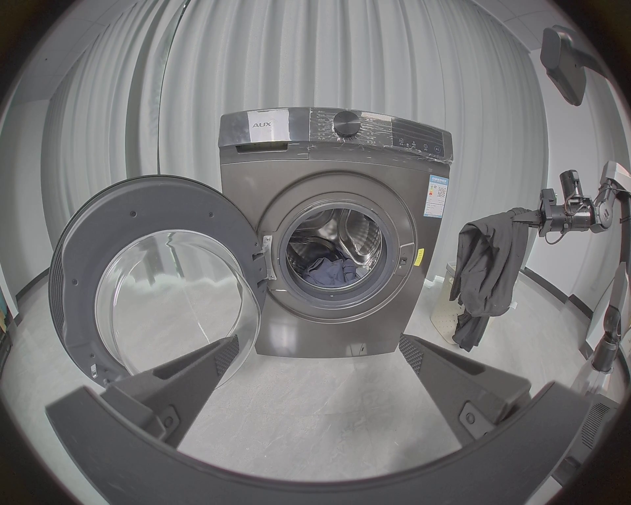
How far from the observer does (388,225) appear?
1.398 ft

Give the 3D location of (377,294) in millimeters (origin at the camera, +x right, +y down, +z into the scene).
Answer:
(196, 133, 513)

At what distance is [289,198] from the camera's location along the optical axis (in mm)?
400

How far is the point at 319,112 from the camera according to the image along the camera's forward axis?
12.29 inches

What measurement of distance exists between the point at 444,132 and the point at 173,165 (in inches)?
51.94

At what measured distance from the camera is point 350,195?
0.397m

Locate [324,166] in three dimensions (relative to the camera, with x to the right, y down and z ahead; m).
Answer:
(0.021, -0.191, 0.359)

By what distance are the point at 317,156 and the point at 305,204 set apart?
116 mm

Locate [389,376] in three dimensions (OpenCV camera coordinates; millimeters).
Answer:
(297, 500, 560)

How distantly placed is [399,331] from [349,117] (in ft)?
2.314

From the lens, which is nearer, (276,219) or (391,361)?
(276,219)

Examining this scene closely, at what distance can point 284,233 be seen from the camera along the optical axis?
16.87 inches

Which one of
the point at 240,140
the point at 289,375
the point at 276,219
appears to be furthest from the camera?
the point at 289,375

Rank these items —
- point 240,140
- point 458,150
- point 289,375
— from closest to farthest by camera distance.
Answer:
point 240,140
point 289,375
point 458,150

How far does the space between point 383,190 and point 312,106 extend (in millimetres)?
756

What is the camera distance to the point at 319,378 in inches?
22.24

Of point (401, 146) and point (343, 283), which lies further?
point (343, 283)

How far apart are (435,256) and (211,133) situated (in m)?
1.664

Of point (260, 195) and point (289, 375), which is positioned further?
point (289, 375)

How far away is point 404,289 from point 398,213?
24.9 cm

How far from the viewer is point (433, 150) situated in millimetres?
330

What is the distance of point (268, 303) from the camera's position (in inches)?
20.18

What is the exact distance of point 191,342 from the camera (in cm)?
64.0
